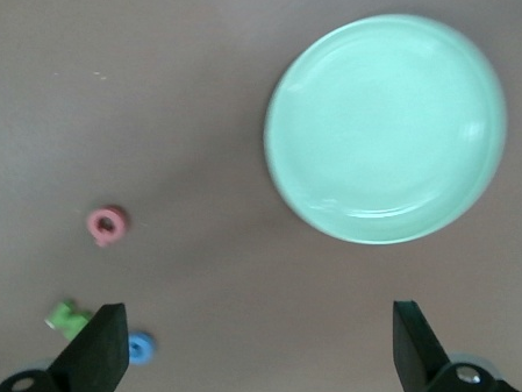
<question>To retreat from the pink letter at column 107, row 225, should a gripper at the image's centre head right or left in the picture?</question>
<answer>right</answer>
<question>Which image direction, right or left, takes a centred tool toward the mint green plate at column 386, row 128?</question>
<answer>right</answer>
